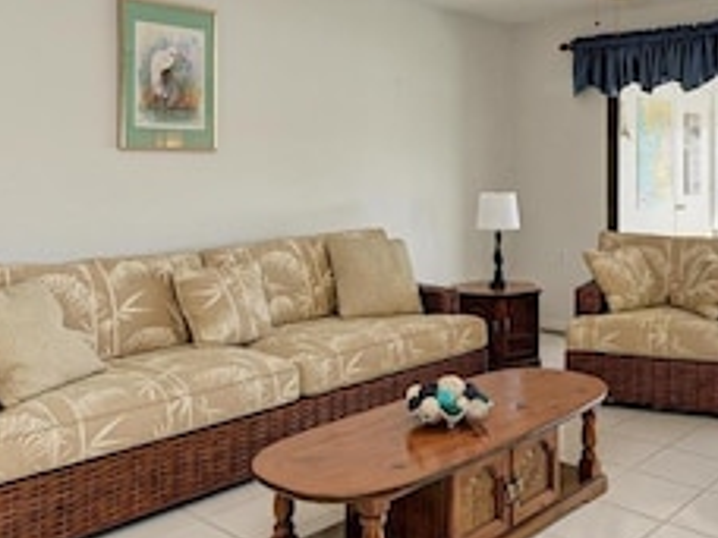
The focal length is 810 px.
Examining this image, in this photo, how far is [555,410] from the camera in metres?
3.00

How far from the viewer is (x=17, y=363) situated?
127 inches

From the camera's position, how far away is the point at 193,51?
4466 millimetres

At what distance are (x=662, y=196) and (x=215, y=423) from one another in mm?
4024

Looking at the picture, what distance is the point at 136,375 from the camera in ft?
11.1

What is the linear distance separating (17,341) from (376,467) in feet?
4.80

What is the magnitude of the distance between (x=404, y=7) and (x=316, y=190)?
1.45 meters

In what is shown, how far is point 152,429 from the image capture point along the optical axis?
328 centimetres

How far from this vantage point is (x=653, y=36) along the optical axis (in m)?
5.10

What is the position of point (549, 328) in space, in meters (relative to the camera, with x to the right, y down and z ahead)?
(1.53, 0.45, 6.25)

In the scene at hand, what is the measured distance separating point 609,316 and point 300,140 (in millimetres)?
2119

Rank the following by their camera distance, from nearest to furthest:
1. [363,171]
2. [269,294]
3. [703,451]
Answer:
[703,451]
[269,294]
[363,171]

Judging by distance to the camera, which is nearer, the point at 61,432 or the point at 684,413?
the point at 61,432

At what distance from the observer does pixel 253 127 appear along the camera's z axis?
15.7ft

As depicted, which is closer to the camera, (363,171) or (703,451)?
(703,451)

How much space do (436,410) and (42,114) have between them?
2.41 metres

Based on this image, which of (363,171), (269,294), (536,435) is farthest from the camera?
(363,171)

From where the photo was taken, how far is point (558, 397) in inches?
124

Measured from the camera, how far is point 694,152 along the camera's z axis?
6.06m

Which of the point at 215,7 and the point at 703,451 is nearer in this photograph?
the point at 703,451

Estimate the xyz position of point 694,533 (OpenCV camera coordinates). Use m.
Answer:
(1.22, 0.94, 2.86)

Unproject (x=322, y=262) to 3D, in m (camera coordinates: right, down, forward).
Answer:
(-0.15, -0.06, 4.73)

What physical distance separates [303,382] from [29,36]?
6.61ft
